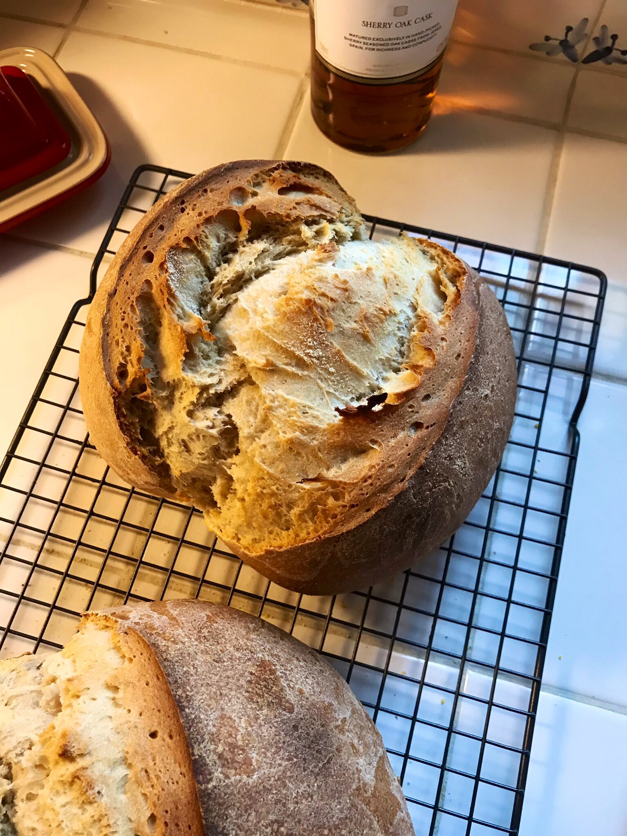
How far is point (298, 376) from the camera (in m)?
0.294
